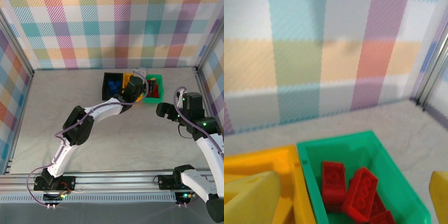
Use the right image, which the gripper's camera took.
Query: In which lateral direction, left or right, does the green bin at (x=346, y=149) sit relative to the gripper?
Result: left
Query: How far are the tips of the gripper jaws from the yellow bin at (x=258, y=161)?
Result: 18.2 centimetres
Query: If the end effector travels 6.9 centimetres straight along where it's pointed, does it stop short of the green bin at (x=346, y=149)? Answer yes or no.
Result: yes
